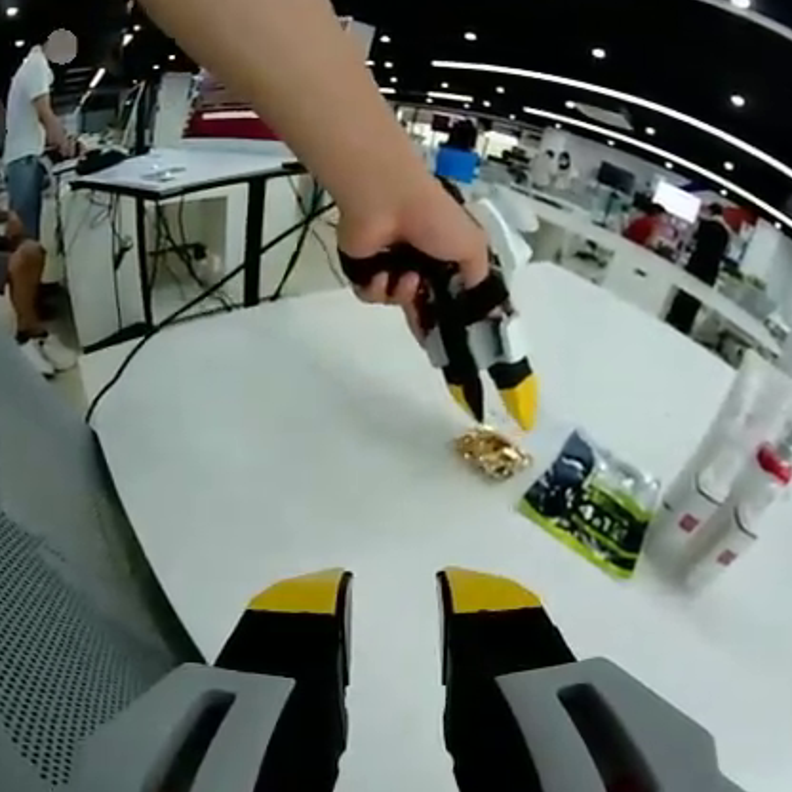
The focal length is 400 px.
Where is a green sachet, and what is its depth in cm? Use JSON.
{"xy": [594, 499], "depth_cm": 32.9}
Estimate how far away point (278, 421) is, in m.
0.342
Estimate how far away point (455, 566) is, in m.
0.261
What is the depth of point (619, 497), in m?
0.336
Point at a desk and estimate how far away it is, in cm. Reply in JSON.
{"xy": [170, 172], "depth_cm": 39.0}
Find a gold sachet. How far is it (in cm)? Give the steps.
Location: (492, 452)
Opposite edges: (465, 432), (515, 473)
Span in pixels = sqrt((515 - 465)^2 + (473 - 432)^2) = 65 px
Real span: about 5.9 cm
Distance from the camera = focal length * real span / span in pixels = 400 * 5.9 / 65 = 36.3 cm
